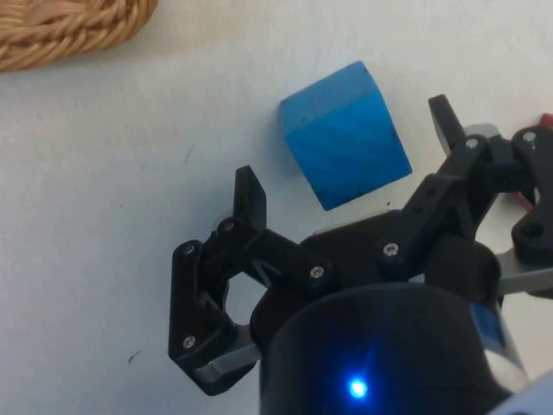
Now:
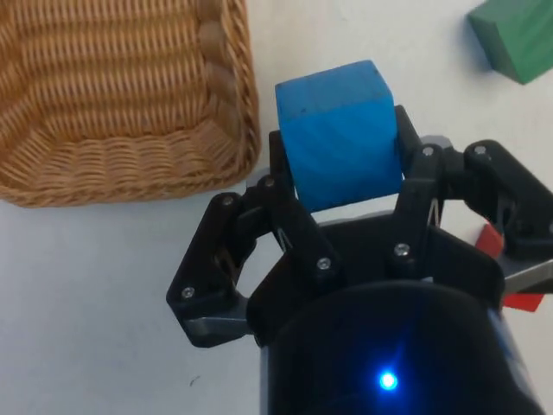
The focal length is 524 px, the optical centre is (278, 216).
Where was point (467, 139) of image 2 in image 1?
out of view
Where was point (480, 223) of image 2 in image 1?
[537, 111]
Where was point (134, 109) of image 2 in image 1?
out of view
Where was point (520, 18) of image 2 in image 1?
out of view
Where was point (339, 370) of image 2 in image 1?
on the gripper
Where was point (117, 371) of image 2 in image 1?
[26, 348]
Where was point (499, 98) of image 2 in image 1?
out of view
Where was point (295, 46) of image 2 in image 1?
out of view
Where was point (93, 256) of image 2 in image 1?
out of view
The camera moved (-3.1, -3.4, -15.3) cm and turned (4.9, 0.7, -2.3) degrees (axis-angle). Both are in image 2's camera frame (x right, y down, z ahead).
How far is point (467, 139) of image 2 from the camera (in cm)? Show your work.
Same point in image 1: out of view, so can't triangulate
Depth ≈ 42.4 cm
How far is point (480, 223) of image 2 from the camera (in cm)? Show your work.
Same point in image 1: (537, 111)
Lens distortion: small
Without the rotation = (537, 111) rotated by (-4.9, -0.7, 2.3) degrees = (529, 168)
Parallax in y = 168 - 223 = -55 px
Pixels from centre = 168 - 216 = -48 px
Depth = (focal length · move down - pixels from centre · move ahead) / parallax = (524 · (-3.4) - (-48) · (-15.3)) / (-55) = (-1781.6 - 734.4) / (-55) = -2516 / (-55) = 45.7 cm
